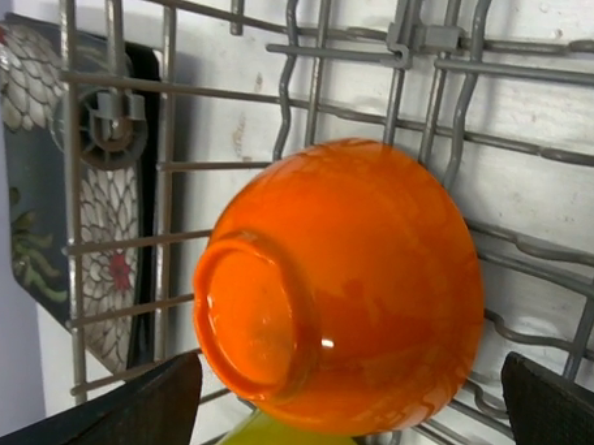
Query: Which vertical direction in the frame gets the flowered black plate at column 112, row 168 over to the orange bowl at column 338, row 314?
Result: down
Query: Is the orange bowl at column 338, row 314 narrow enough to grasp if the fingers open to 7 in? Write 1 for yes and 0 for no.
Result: 1
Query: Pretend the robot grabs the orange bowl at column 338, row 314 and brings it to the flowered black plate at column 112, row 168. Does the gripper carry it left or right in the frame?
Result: left
